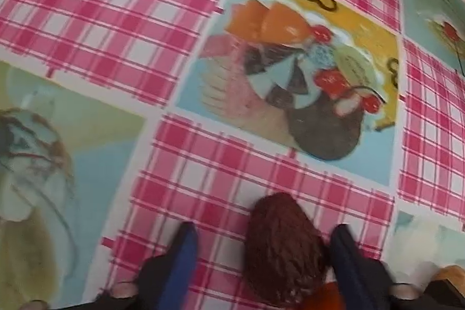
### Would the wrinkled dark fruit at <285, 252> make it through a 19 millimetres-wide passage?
no

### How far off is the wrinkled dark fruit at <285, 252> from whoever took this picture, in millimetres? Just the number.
105

